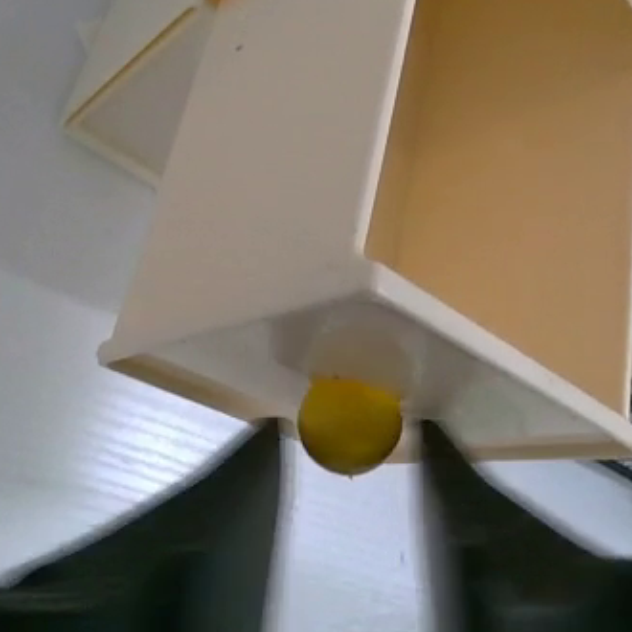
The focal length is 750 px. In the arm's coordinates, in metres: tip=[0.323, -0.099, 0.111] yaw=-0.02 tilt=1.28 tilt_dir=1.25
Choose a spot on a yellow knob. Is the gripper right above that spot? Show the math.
Yellow knob: at (351, 422)
Where the gripper would land: (345, 433)
Error right in the picture ≈ -0.012 m
Error up in the picture ≈ -0.001 m
Picture right, in the arm's axes = (cos(yaw), sin(yaw)) = (cos(-0.02), sin(-0.02)) = (1.000, -0.020)
Picture up, in the arm's axes = (-sin(yaw), cos(yaw)) = (0.020, 1.000)
Move = error right × picture right + error up × picture up = -0.012 × (1.000, -0.020) + (-0.001) × (0.020, 1.000) = (-0.012, -0.001) m
Goal = tip + move = (0.323, -0.099) + (-0.012, -0.001) = (0.311, -0.100) m
Length of the move = √((-0.012)² + (-0.001)²) = 0.012 m
Lined up (within 0.02 m)? 0.012 < 0.02, so yes
